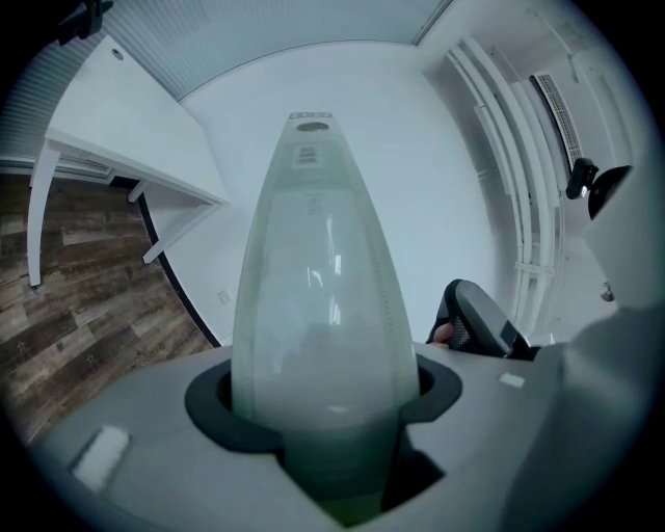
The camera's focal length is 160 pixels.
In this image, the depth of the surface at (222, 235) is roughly 81.1 cm.
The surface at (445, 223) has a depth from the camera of 101.5 cm.
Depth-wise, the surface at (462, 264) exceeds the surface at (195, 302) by 26.0 cm.
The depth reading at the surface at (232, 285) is 88.2 cm.
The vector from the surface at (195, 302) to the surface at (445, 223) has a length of 188.6 cm.
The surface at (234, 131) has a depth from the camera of 68.4 cm.
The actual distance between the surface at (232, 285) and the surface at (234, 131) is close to 95.7 cm.
